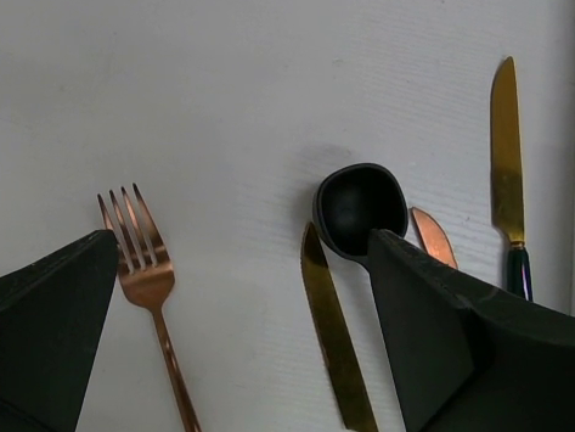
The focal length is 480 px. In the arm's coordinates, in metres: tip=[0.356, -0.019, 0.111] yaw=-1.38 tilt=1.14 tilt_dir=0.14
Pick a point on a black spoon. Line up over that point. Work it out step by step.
Black spoon: pixel (361, 209)
Going straight down, the gripper lands at: (225, 267)
Error right in the image: about 0.068 m
Error up in the image: about 0.028 m
Image right, in the arm's axes = (cos(yaw), sin(yaw)) = (cos(-1.38), sin(-1.38)) = (0.190, -0.982)
Image up, in the arm's axes = (-sin(yaw), cos(yaw)) = (0.982, 0.190)
Move = error right * image right + error up * image up = 0.068 * (0.190, -0.982) + 0.028 * (0.982, 0.190) = (0.040, -0.061) m
New position = tip + move = (0.356, -0.019) + (0.040, -0.061) = (0.396, -0.080) m
Distance to move = sqrt(0.040^2 + (-0.061)^2) = 0.073 m
Lined up before the move (within 0.02 m)? 0.073 >= 0.02, so no
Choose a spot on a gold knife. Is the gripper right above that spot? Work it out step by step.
Gold knife: pixel (334, 341)
Going straight down, the gripper lands at: (225, 267)
Error right in the image: about 0.056 m
Error up in the image: about -0.038 m
Image right, in the arm's axes = (cos(yaw), sin(yaw)) = (cos(-1.38), sin(-1.38)) = (0.190, -0.982)
Image up, in the arm's axes = (-sin(yaw), cos(yaw)) = (0.982, 0.190)
Move = error right * image right + error up * image up = 0.056 * (0.190, -0.982) + (-0.038) * (0.982, 0.190) = (-0.027, -0.062) m
New position = tip + move = (0.356, -0.019) + (-0.027, -0.062) = (0.329, -0.081) m
Distance to move = sqrt((-0.027)^2 + (-0.062)^2) = 0.068 m
Lined up (within 0.02 m)? 0.068 >= 0.02, so no
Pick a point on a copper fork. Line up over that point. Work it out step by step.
Copper fork: pixel (153, 284)
Going straight down, the gripper lands at: (225, 267)
Error right in the image: about -0.036 m
Error up in the image: about -0.009 m
Image right, in the arm's axes = (cos(yaw), sin(yaw)) = (cos(-1.38), sin(-1.38)) = (0.190, -0.982)
Image up, in the arm's axes = (-sin(yaw), cos(yaw)) = (0.982, 0.190)
Move = error right * image right + error up * image up = -0.036 * (0.190, -0.982) + (-0.009) * (0.982, 0.190) = (-0.016, 0.034) m
New position = tip + move = (0.356, -0.019) + (-0.016, 0.034) = (0.340, 0.015) m
Distance to move = sqrt((-0.016)^2 + 0.034^2) = 0.038 m
Lined up before the move (within 0.02 m)? 0.038 >= 0.02, so no
